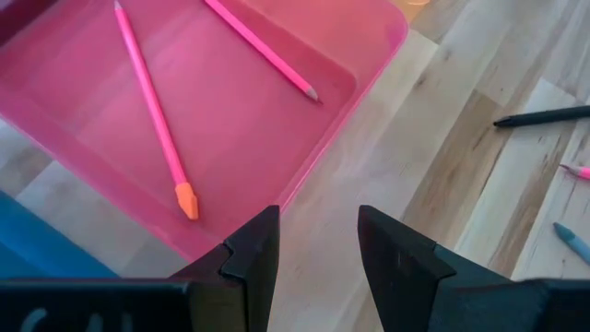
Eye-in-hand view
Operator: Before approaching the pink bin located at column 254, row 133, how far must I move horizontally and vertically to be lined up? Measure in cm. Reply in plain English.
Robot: 4.2 centimeters to the left and 0.4 centimeters up should do it.
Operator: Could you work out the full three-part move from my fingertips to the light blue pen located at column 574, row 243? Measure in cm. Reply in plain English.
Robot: 19.6 centimeters to the right, 7.2 centimeters down and 9.2 centimeters forward in the hand's frame.
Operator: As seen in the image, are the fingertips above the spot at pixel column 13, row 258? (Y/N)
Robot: Y.
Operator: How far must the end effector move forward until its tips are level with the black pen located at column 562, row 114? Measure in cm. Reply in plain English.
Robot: About 15.1 centimeters.
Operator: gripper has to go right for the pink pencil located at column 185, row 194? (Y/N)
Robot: N
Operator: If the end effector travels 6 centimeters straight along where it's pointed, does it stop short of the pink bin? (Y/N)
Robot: Y
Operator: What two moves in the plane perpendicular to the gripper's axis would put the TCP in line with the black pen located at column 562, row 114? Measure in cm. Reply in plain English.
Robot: Move 21.1 centimeters to the right and 1.3 centimeters up.
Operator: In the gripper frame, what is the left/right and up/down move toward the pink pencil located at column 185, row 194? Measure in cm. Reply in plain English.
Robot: In the gripper frame, pointing the fingers straight at the pink pencil located at column 185, row 194 calls for a shift of 8.5 centimeters to the left and 2.8 centimeters down.
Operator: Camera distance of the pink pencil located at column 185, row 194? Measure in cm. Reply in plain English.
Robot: Somewhere near 19.9 centimeters.
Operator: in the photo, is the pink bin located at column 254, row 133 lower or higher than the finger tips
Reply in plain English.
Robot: The pink bin located at column 254, row 133 is higher in the photo.
